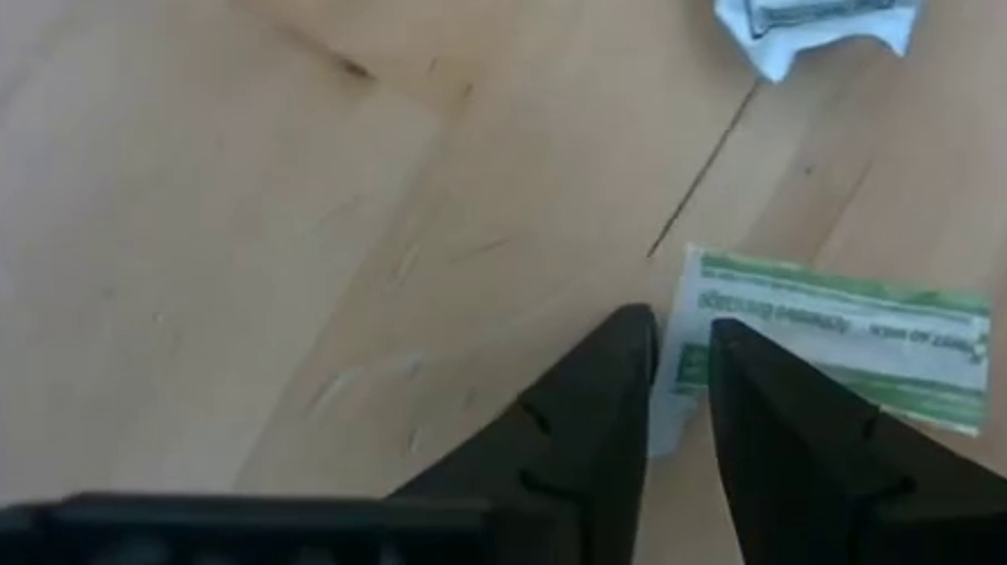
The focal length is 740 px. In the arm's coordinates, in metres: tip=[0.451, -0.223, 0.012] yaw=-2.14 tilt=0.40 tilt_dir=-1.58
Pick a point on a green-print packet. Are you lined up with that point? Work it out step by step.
Green-print packet: pixel (837, 333)
Where the gripper would land: (664, 344)
Offset right in the image ≈ 0.023 m
Offset up in the image ≈ 0.003 m
Image right, in the arm's axes = (cos(yaw), sin(yaw)) = (cos(-2.14), sin(-2.14)) = (-0.539, -0.842)
Image up, in the arm's axes = (-sin(yaw), cos(yaw)) = (0.842, -0.539)
Move = offset right × image right + offset up × image up = 0.023 × (-0.539, -0.842) + 0.003 × (0.842, -0.539) = (-0.010, -0.021) m
New position = tip + move = (0.451, -0.223) + (-0.010, -0.021) = (0.441, -0.244) m
Length of the move = √((-0.010)² + (-0.021)²) = 0.023 m
Lined up (within 0.02 m)? 0.023 ≥ 0.02, so no
